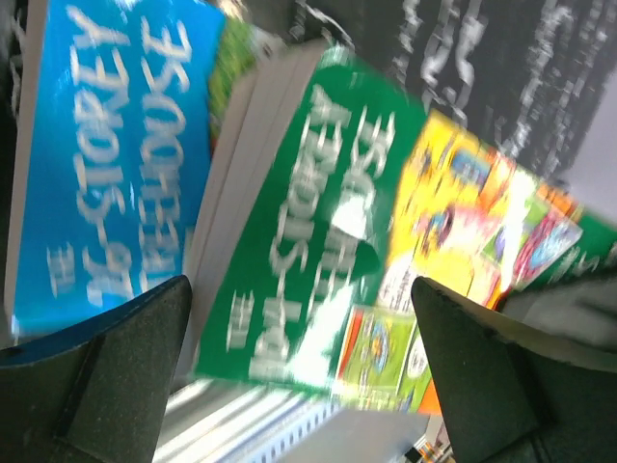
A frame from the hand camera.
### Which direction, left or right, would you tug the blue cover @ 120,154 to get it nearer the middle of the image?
Right.

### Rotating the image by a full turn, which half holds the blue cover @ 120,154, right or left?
Left.

